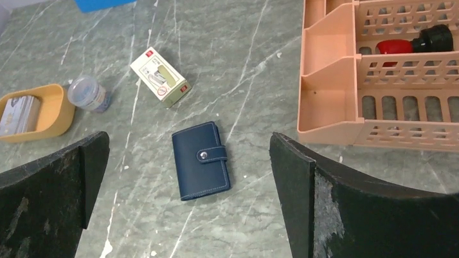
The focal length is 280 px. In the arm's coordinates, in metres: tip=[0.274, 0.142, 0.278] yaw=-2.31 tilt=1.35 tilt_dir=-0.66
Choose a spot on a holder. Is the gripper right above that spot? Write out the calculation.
Holder: pixel (188, 138)
Going straight down, the gripper lands at: (262, 203)
Gap right in the image ≈ -0.100 m
Gap up in the image ≈ 0.098 m
Image right, in the arm's axes = (cos(yaw), sin(yaw)) = (cos(-2.31), sin(-2.31)) = (-0.674, -0.739)
Image up, in the arm's axes = (-sin(yaw), cos(yaw)) = (0.739, -0.674)
Move = gap right × image right + gap up × image up = -0.100 × (-0.674, -0.739) + 0.098 × (0.739, -0.674) = (0.140, 0.008) m
Target = tip + move = (0.274, 0.142) + (0.140, 0.008) = (0.414, 0.150) m
Distance to move = √(0.140² + 0.008²) = 0.140 m
Lined up (within 0.02 m)? 0.140 ≥ 0.02, so no
